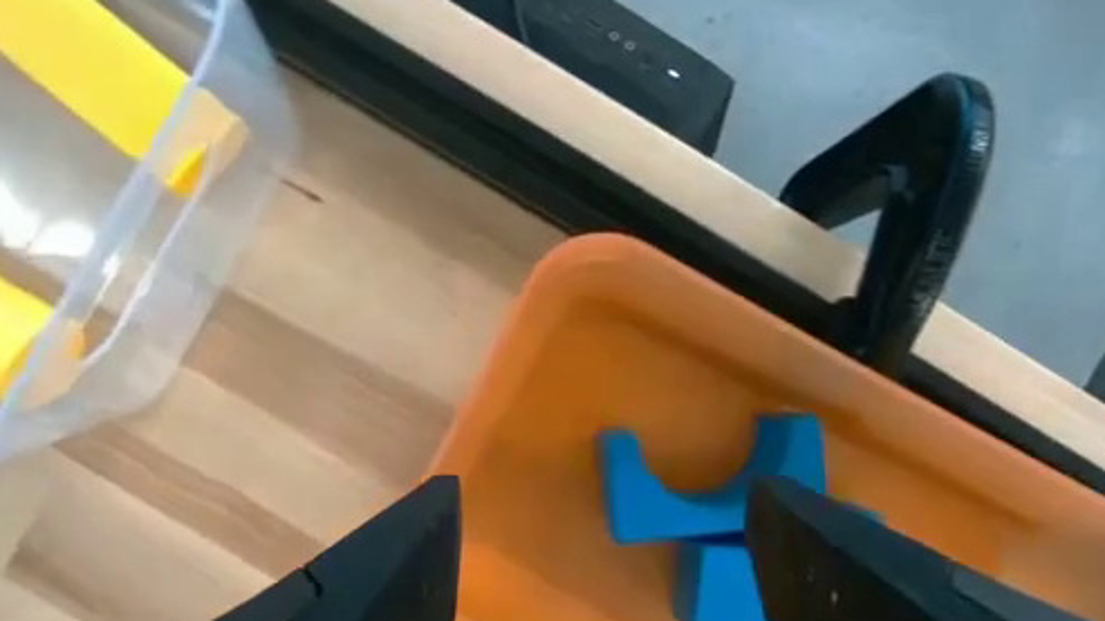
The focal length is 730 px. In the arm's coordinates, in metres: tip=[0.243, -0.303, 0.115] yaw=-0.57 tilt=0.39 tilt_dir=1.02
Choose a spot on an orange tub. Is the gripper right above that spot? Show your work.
Orange tub: pixel (552, 532)
Where the gripper would land: (577, 449)
Error right in the image: about -0.008 m
Error up in the image: about -0.026 m
Image right, in the arm's axes = (cos(yaw), sin(yaw)) = (cos(-0.57), sin(-0.57)) = (0.842, -0.540)
Image up, in the arm's axes = (-sin(yaw), cos(yaw)) = (0.540, 0.842)
Move = error right * image right + error up * image up = -0.008 * (0.842, -0.540) + (-0.026) * (0.540, 0.842) = (-0.021, -0.018) m
New position = tip + move = (0.243, -0.303) + (-0.021, -0.018) = (0.222, -0.321) m
Length of the move = sqrt((-0.021)^2 + (-0.018)^2) = 0.028 m
Lined up (within 0.02 m)? 0.028 >= 0.02, so no
